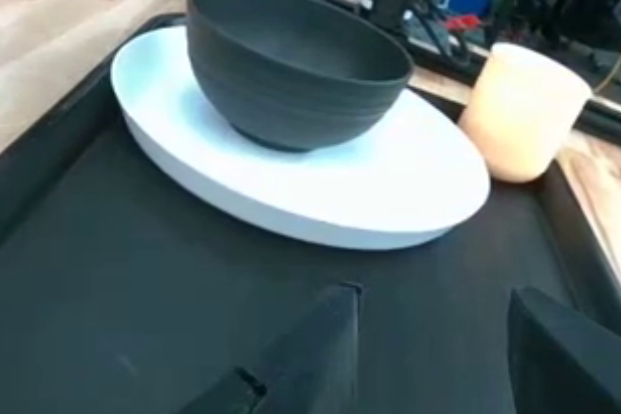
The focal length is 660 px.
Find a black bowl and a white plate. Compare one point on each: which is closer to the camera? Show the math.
Black bowl: pixel (300, 71), depth ≈ 36.0 cm
White plate: pixel (372, 193), depth ≈ 43.3 cm
Comparison: 36.0 < 43.3
Closer to the camera: black bowl
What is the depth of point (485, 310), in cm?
38.8
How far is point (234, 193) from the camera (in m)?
0.35
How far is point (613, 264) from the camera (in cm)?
50.3
